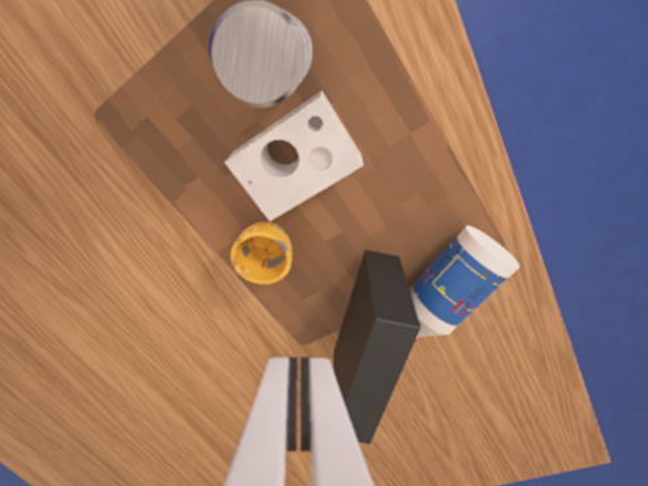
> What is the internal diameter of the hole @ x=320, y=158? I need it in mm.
25
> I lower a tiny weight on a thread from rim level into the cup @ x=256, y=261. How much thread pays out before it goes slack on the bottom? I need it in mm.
47
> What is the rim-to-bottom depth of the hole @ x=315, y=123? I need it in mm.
15
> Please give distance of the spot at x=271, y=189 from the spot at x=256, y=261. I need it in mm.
110
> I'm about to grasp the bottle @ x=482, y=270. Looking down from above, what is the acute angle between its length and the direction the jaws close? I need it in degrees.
60
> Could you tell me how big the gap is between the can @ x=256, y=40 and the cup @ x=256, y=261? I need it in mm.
141
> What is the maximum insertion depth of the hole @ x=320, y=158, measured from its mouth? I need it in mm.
6
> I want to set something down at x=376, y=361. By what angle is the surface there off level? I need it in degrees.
0
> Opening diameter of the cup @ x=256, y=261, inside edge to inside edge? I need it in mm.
59
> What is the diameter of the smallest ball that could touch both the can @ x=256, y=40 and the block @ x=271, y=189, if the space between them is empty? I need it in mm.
19
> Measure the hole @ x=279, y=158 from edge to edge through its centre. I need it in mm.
40
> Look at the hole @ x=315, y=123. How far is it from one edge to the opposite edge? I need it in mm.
15
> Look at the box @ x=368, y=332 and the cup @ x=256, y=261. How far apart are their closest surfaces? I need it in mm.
87
